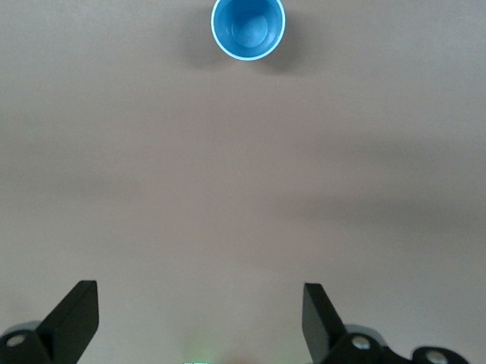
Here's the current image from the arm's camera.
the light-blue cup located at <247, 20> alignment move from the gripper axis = Right: 4.1 cm; up: 21.1 cm.
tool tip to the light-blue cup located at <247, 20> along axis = 32.5 cm.
